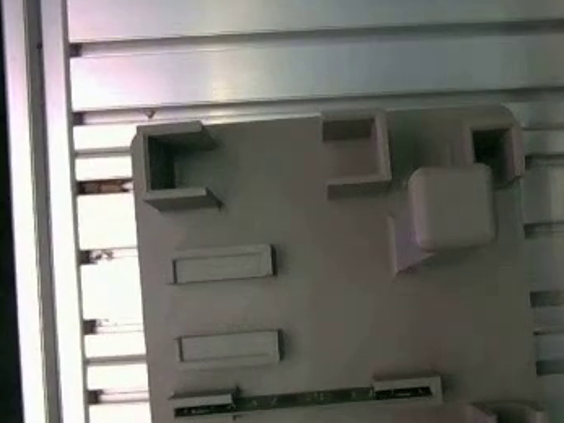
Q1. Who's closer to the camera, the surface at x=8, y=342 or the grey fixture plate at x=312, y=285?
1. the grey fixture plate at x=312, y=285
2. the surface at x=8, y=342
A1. 1.

